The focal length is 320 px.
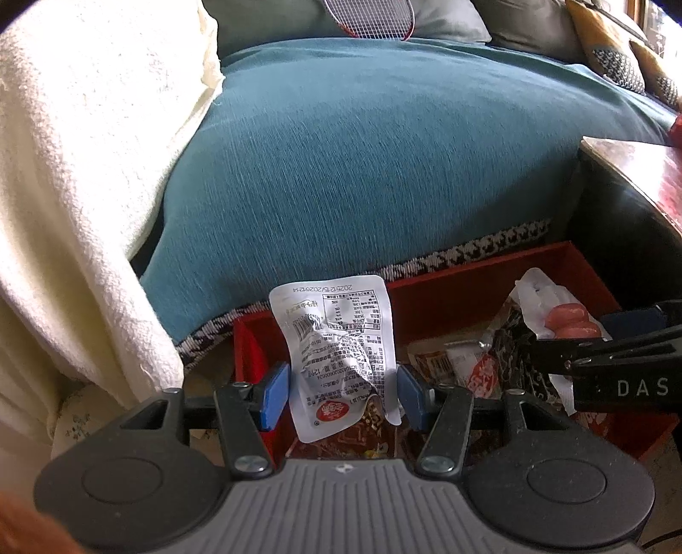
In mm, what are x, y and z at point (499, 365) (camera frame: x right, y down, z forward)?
(100, 45, 181)

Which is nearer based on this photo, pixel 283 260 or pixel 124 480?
pixel 124 480

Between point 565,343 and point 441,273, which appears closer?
point 565,343

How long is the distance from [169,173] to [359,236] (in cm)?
15.6

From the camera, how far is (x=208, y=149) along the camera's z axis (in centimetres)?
19.1

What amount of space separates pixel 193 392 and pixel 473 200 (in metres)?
0.254

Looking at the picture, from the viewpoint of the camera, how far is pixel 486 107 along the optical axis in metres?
0.203

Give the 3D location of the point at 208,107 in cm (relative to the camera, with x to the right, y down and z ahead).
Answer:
(-12.8, -17.9, 24.4)

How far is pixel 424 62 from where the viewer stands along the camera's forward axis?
327 millimetres

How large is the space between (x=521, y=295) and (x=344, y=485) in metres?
0.177

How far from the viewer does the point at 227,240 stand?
0.170 meters

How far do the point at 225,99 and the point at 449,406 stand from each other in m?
0.318

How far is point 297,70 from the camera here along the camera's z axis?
1.017 feet

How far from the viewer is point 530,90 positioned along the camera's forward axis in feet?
0.820

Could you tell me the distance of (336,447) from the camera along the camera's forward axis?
0.175 m

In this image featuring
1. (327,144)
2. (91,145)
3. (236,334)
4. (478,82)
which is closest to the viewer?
(91,145)

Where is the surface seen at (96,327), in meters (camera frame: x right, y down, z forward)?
(-0.156, 0.020, 0.157)

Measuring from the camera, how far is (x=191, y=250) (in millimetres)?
168

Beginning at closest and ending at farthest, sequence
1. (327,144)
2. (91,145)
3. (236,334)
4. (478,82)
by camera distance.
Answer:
(91,145) < (327,144) < (236,334) < (478,82)

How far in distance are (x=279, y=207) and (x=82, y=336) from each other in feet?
0.481

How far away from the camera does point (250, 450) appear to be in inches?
2.57

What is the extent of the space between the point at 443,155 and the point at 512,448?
18.1 centimetres

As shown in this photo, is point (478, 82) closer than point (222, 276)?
No
